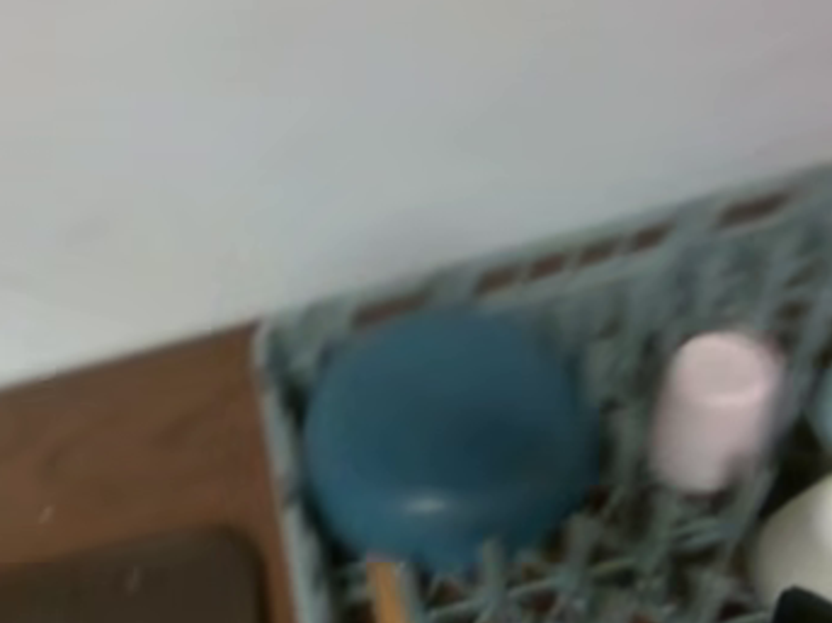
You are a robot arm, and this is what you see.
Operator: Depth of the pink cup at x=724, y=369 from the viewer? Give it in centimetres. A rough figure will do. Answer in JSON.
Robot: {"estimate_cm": 47}
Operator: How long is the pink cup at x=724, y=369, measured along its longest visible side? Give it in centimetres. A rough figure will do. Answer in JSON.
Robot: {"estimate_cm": 11}
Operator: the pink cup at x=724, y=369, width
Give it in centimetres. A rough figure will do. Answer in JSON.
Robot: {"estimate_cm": 6}
